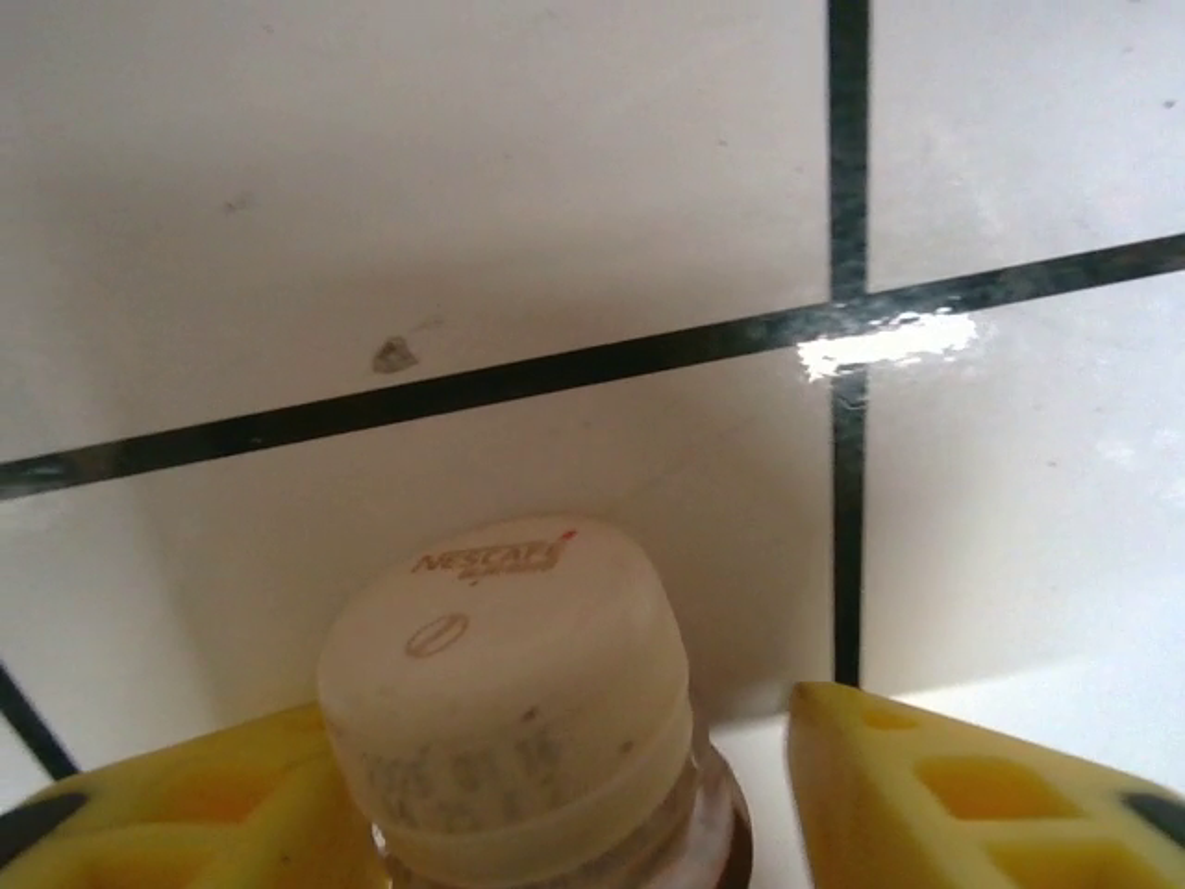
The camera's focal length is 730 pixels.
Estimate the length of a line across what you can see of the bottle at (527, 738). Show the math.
Real size ≈ 3.3 cm
Opposite edges: (355, 803), (687, 679)
Size in the image = √((687 − 355)² + (803 − 679)²) = 354 px
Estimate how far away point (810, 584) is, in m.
0.090
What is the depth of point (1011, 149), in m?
0.068
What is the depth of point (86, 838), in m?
0.058
